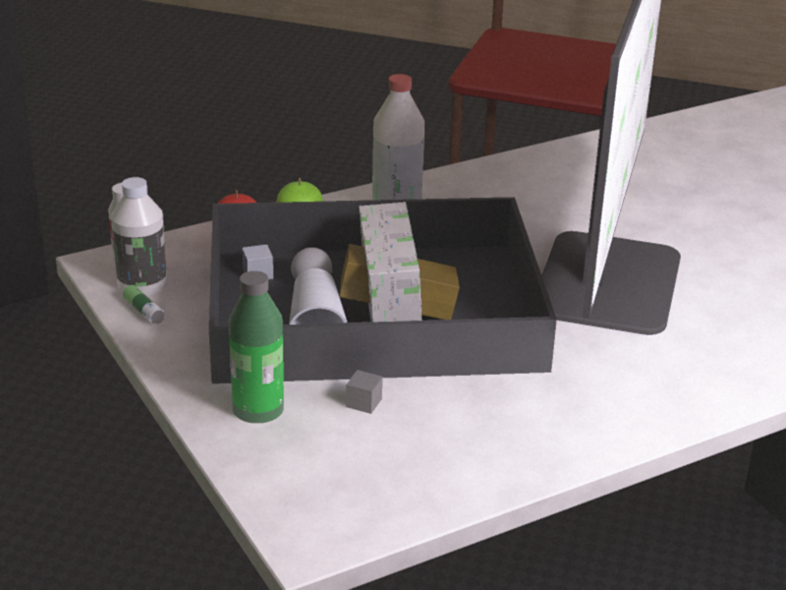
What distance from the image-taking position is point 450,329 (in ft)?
5.390

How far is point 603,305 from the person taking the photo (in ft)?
5.903

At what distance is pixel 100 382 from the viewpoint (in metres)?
3.248

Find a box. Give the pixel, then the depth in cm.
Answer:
[390, 263], 169.2 cm

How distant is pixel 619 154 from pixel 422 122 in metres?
0.370

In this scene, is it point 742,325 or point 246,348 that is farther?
point 742,325

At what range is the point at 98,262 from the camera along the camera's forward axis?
187.9cm

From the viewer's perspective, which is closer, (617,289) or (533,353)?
(533,353)

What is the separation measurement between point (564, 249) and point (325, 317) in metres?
0.366

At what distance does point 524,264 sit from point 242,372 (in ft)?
1.424

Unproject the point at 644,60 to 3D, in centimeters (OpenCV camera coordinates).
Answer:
(31.3, -29.2, 177.5)

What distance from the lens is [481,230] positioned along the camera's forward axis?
191.7 centimetres

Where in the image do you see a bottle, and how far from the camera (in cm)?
(139, 240), 176.6 cm

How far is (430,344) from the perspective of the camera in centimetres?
165.1

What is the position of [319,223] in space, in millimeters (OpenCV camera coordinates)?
(-97, -94, 1889)

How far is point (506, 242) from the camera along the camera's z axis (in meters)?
1.930

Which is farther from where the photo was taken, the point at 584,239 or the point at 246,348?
the point at 584,239

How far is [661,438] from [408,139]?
56.3 cm

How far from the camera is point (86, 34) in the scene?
500.0cm
